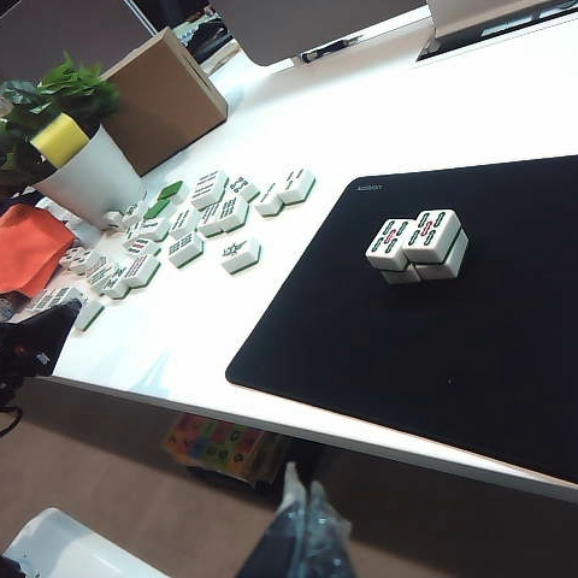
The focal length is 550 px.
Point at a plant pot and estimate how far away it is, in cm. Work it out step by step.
Pixel: (98, 183)
Edges: (68, 209), (126, 158)
Size in pixels = sqrt((126 - 68)**2 + (209 - 158)**2) = 77 px
True size ~ 13.4 cm
Distance = focal length * true size / size in pixels = 550 * 13.4 / 77 = 95.7 cm
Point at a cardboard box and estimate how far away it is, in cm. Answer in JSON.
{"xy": [172, 105], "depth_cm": 105.0}
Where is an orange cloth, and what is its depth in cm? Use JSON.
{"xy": [17, 255], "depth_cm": 94.2}
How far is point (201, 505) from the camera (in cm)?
146.1
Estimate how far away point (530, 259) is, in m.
0.437
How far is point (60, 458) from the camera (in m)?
1.941
